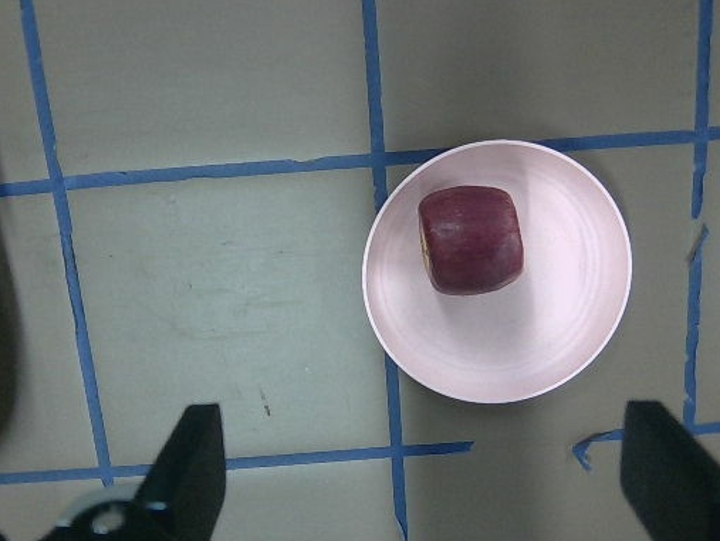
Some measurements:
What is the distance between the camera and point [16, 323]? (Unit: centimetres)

52.0 cm

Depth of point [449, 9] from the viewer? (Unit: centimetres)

46.3 cm

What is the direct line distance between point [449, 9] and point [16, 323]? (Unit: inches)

15.8 in

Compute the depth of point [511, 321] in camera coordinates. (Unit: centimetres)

51.2 cm

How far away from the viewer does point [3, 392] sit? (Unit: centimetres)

53.4 cm

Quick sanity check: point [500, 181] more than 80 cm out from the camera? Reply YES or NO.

NO

